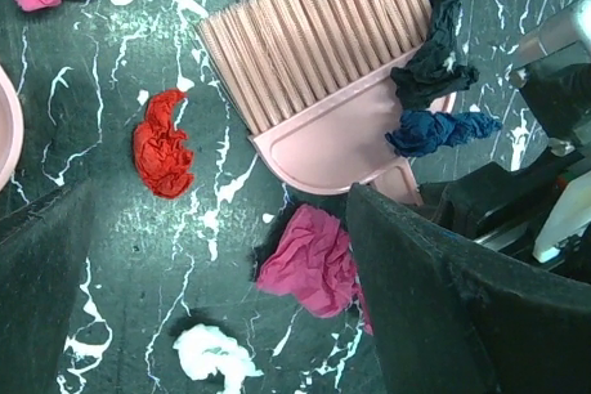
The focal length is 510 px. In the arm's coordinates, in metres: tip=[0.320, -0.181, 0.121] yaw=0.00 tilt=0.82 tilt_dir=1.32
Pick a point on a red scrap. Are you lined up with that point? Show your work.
Red scrap: at (162, 157)
Going straight down, the gripper lands at: (171, 155)
Gap right in the image ≈ -0.004 m
Gap up in the image ≈ 0.000 m
Image right, in the arm's axes = (cos(yaw), sin(yaw)) = (cos(0.00), sin(0.00)) = (1.000, 0.000)
Image up, in the arm's axes = (-sin(yaw), cos(yaw)) = (0.000, 1.000)
Move = gap right × image right + gap up × image up = -0.004 × (1.000, 0.000) + 0.000 × (0.000, 1.000) = (-0.004, 0.000) m
Goal = tip + move = (0.320, -0.181) + (-0.004, 0.000) = (0.316, -0.181) m
Distance to move = √((-0.004)² + 0.000²) = 0.004 m
Lined up (within 0.02 m)? 0.004 < 0.02, so yes
